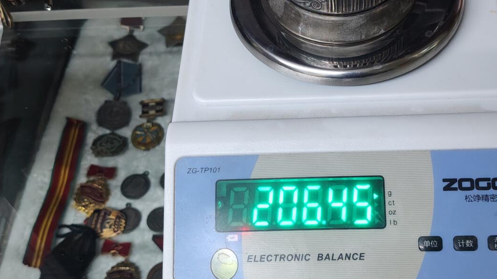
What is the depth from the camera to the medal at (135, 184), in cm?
70.6
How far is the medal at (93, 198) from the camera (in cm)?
65.9
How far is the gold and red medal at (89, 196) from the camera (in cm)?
65.9
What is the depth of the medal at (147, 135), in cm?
74.4
